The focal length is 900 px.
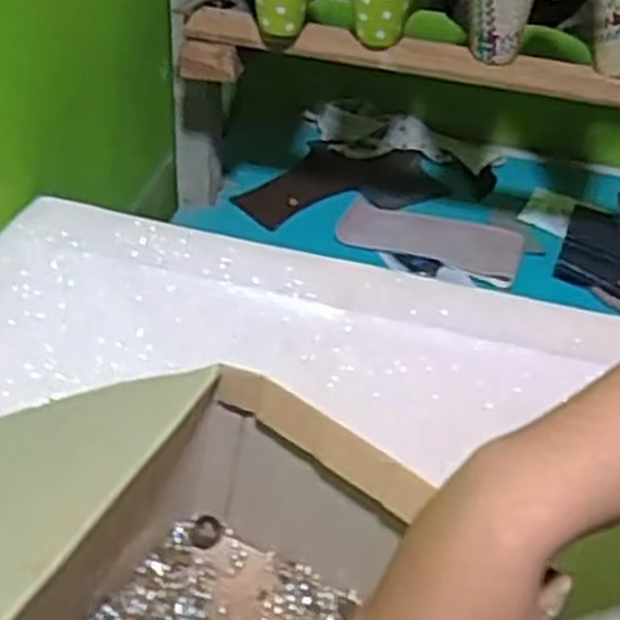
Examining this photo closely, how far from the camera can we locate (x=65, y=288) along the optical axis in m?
0.634

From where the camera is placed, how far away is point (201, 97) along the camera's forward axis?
90.5 cm

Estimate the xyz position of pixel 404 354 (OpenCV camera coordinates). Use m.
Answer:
(0.064, 0.029, 0.618)

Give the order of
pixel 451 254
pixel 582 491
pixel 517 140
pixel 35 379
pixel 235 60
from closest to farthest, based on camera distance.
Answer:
pixel 582 491 < pixel 35 379 < pixel 235 60 < pixel 451 254 < pixel 517 140

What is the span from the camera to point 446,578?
0.339 m

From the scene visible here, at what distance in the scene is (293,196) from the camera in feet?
3.222

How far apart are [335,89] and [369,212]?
8.25 inches

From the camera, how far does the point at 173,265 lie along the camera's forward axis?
2.144 feet

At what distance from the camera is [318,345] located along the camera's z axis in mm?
622

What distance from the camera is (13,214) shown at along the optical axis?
68.5 centimetres

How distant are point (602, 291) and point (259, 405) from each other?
0.541 metres

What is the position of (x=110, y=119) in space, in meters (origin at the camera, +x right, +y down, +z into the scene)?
(-0.175, -0.167, 0.781)

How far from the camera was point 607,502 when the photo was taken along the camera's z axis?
335mm

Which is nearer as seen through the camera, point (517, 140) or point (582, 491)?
point (582, 491)

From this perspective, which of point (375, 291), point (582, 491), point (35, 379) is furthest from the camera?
point (375, 291)

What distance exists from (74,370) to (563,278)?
50.9 centimetres

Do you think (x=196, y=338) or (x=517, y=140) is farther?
(x=517, y=140)

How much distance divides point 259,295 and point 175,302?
2.32 inches

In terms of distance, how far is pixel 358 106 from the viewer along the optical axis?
1092 mm

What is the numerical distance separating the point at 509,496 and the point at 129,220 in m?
0.433

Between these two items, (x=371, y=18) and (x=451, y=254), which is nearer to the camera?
(x=371, y=18)

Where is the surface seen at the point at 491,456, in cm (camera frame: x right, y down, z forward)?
(7.0, 5.5, 35.3)

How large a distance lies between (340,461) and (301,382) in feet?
0.573
